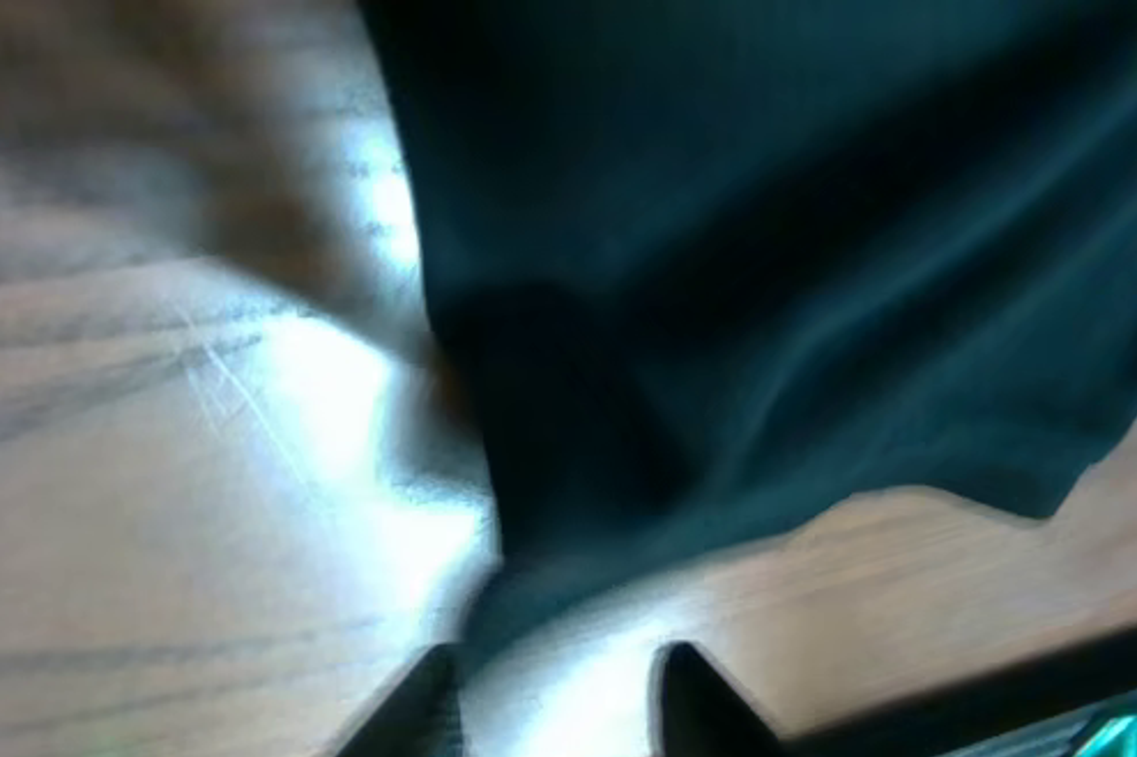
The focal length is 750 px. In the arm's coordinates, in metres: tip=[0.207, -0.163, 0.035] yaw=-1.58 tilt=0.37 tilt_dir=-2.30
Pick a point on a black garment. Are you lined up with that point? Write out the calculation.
Black garment: at (845, 240)
Going straight down, the gripper lands at: (484, 449)
Gap right in the image ≈ 0.060 m
Gap up in the image ≈ 0.033 m
Image right, in the arm's axes = (cos(yaw), sin(yaw)) = (cos(-1.58), sin(-1.58)) = (-0.009, -1.000)
Image up, in the arm's axes = (-sin(yaw), cos(yaw)) = (1.000, -0.009)
Move = gap right × image right + gap up × image up = 0.060 × (-0.009, -1.000) + 0.033 × (1.000, -0.009) = (0.032, -0.060) m
Goal = tip + move = (0.207, -0.163) + (0.032, -0.060) = (0.239, -0.223) m
Distance to move = √(0.032² + (-0.060)²) = 0.068 m
Lined up (within 0.02 m)? 0.068 ≥ 0.02, so no
